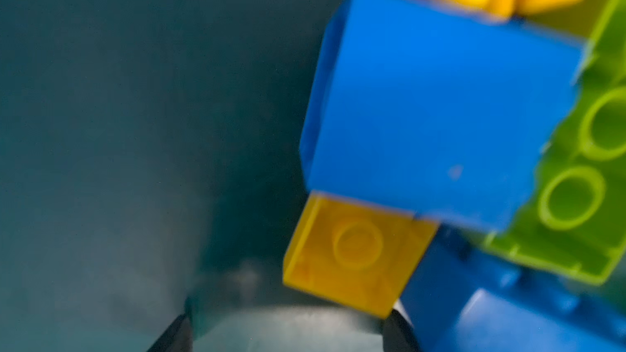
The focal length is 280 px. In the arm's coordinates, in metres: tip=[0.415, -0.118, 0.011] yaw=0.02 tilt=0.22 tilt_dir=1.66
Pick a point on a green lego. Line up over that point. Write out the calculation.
Green lego: pixel (612, 160)
Where the gripper would land: (285, 317)
Error right in the picture ≈ 0.071 m
Error up in the picture ≈ 0.058 m
Picture right, in the arm's axes = (cos(yaw), sin(yaw)) = (cos(0.02), sin(0.02)) = (1.000, 0.020)
Picture up, in the arm's axes = (-sin(yaw), cos(yaw)) = (-0.020, 1.000)
Move = error right × picture right + error up × picture up = 0.071 × (1.000, 0.020) + 0.058 × (-0.020, 1.000) = (0.070, 0.059) m
Goal = tip + move = (0.415, -0.118) + (0.070, 0.059) = (0.485, -0.059) m
Distance to move = √(0.070² + 0.059²) = 0.092 m
Already lined up (within 0.02 m)? 0.092 ≥ 0.02, so no
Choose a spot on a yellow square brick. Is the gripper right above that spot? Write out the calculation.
Yellow square brick: pixel (356, 249)
Where the gripper would land: (285, 317)
Error right in the picture ≈ 0.019 m
Error up in the picture ≈ 0.032 m
Picture right, in the arm's axes = (cos(yaw), sin(yaw)) = (cos(0.02), sin(0.02)) = (1.000, 0.020)
Picture up, in the arm's axes = (-sin(yaw), cos(yaw)) = (-0.020, 1.000)
Move = error right × picture right + error up × picture up = 0.019 × (1.000, 0.020) + 0.032 × (-0.020, 1.000) = (0.018, 0.032) m
Goal = tip + move = (0.415, -0.118) + (0.018, 0.032) = (0.433, -0.086) m
Distance to move = √(0.018² + 0.032²) = 0.037 m
Lined up (within 0.02 m)? 0.037 ≥ 0.02, so no
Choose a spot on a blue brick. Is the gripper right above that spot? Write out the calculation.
Blue brick: pixel (502, 325)
Where the gripper would land: (285, 317)
Error right in the picture ≈ 0.048 m
Error up in the picture ≈ 0.025 m (as if seen from straight overhead; perspective puts the point's pixel below the landing spot)
Picture right, in the arm's axes = (cos(yaw), sin(yaw)) = (cos(0.02), sin(0.02)) = (1.000, 0.020)
Picture up, in the arm's axes = (-sin(yaw), cos(yaw)) = (-0.020, 1.000)
Move = error right × picture right + error up × picture up = 0.048 × (1.000, 0.020) + 0.025 × (-0.020, 1.000) = (0.048, 0.026) m
Goal = tip + move = (0.415, -0.118) + (0.048, 0.026) = (0.463, -0.092) m
Distance to move = √(0.048² + 0.026²) = 0.055 m
Lined up (within 0.02 m)? 0.055 ≥ 0.02, so no
